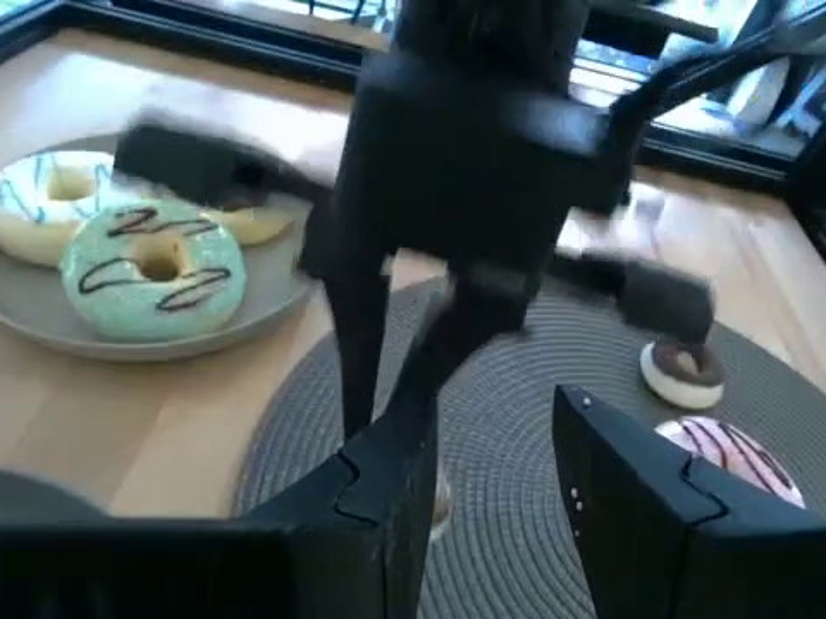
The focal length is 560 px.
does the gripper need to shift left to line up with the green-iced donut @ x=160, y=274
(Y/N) Y
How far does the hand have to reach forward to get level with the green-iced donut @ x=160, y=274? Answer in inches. about 7.0 in
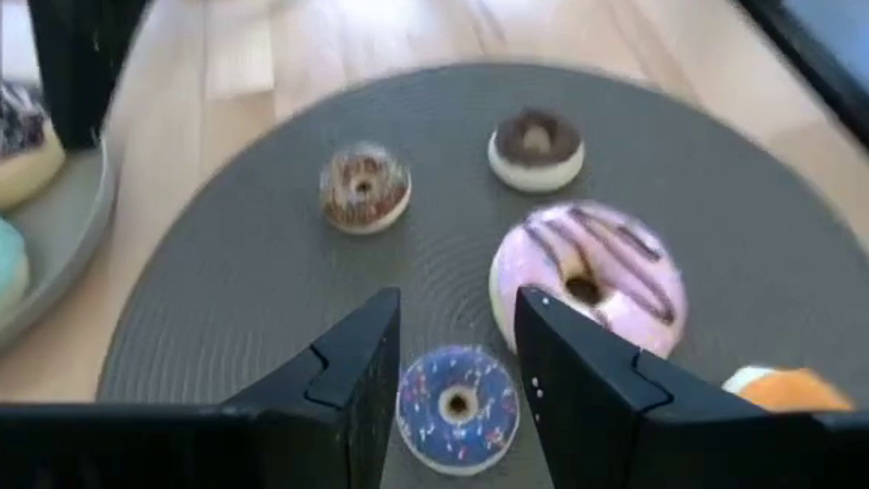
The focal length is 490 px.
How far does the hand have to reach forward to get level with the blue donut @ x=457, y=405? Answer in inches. about 2.3 in
